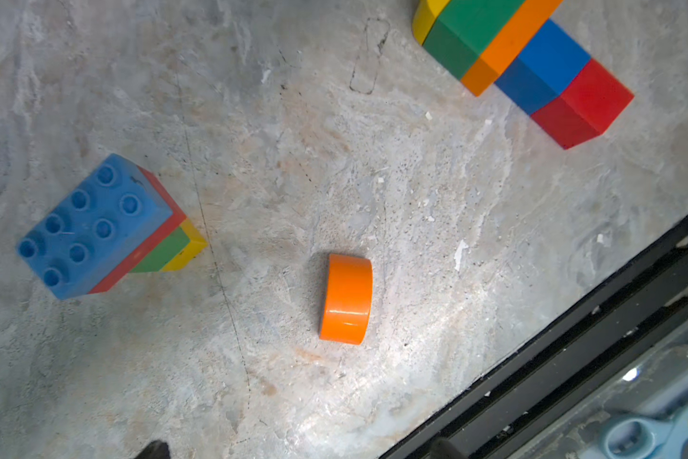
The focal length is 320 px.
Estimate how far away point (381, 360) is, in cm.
26.1
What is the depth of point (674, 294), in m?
0.25
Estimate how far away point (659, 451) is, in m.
0.24
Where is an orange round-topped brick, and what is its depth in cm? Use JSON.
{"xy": [350, 281], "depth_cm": 22.7}
